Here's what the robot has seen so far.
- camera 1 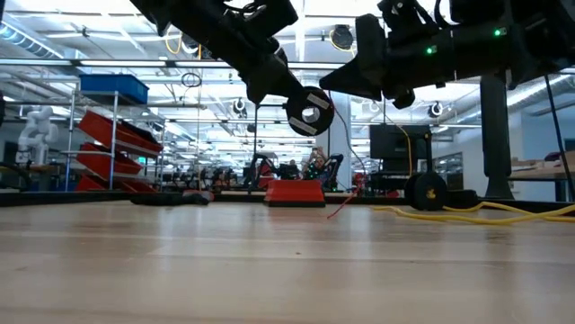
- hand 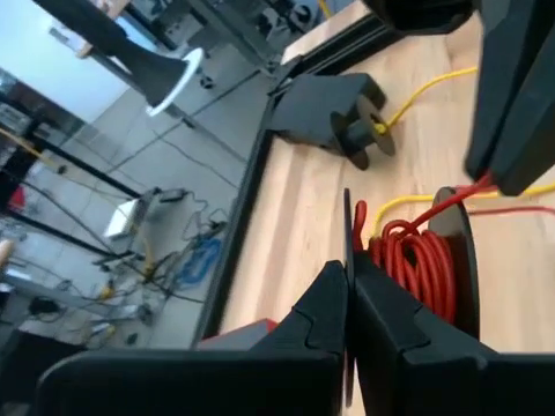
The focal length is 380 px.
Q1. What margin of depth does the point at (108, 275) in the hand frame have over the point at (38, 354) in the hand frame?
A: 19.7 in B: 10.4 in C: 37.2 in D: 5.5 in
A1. C: 37.2 in

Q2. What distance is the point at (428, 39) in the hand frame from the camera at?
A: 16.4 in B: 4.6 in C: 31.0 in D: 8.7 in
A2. A: 16.4 in

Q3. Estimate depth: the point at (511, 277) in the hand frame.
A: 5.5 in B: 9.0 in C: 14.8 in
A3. B: 9.0 in

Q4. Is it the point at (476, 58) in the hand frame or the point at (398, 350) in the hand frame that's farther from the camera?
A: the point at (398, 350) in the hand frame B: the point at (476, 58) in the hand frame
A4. B: the point at (476, 58) in the hand frame

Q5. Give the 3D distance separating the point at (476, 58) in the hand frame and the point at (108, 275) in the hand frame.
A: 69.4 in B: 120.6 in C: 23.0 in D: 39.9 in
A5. B: 120.6 in

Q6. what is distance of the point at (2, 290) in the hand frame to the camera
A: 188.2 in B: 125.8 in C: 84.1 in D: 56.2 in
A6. C: 84.1 in

